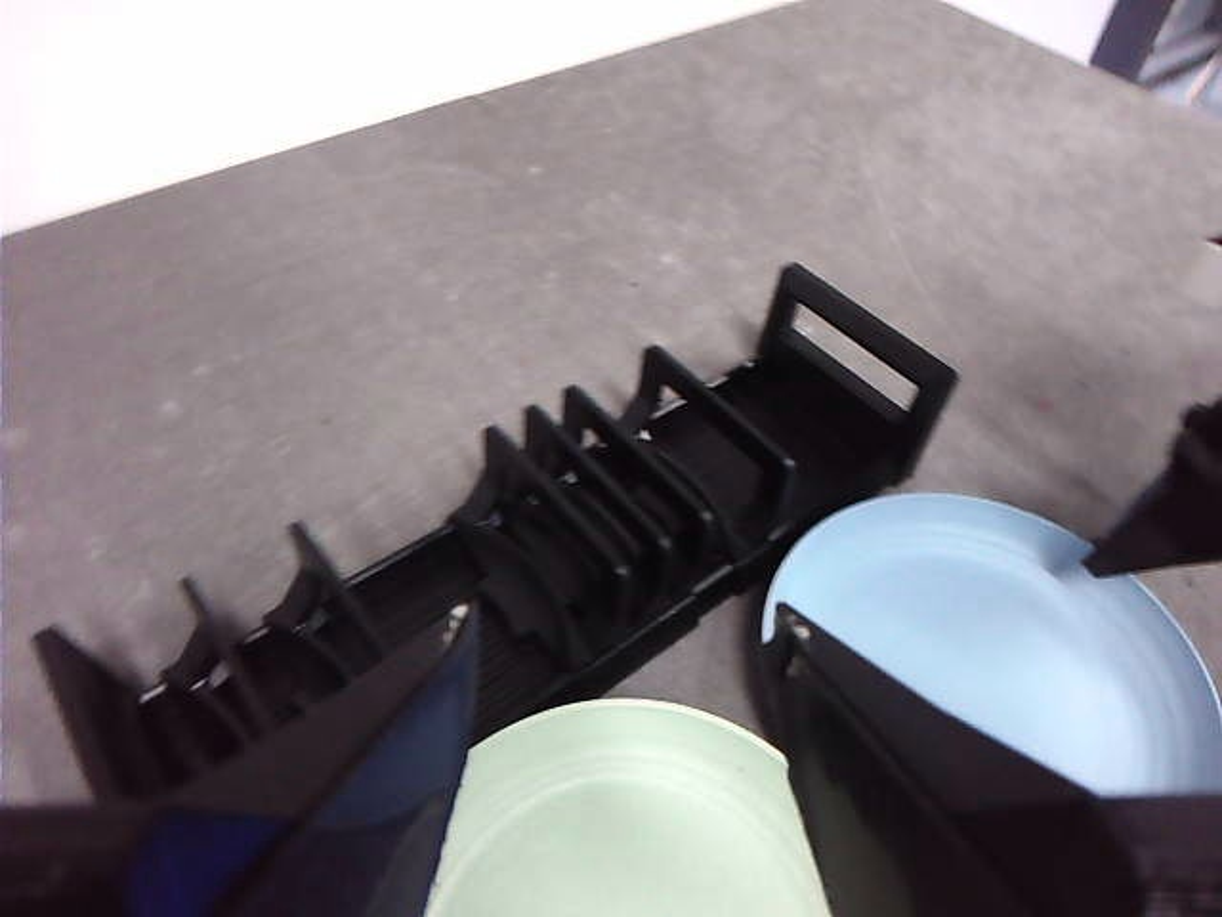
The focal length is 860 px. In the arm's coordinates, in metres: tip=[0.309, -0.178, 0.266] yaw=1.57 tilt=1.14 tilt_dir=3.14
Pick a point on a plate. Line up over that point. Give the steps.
Plate: pixel (965, 597)
Where the gripper would land: below the picture
Gap right in the picture ≈ 0.175 m
Gap up in the picture ≈ 0.187 m
Picture right, in the arm's axes = (cos(yaw), sin(yaw)) = (cos(1.57), sin(1.57)) = (0.001, 1.000)
Picture up, in the arm's axes = (-sin(yaw), cos(yaw)) = (-1.000, 0.001)
Move = gap right × picture right + gap up × picture up = 0.175 × (0.001, 1.000) + 0.187 × (-1.000, 0.001) = (-0.187, 0.175) m
Target = tip + move = (0.309, -0.178) + (-0.187, 0.175) = (0.122, -0.003) m
Distance to move = √((-0.187)² + 0.175²) = 0.256 m
Lined up already (within 0.02 m)? 0.256 ≥ 0.02, so no
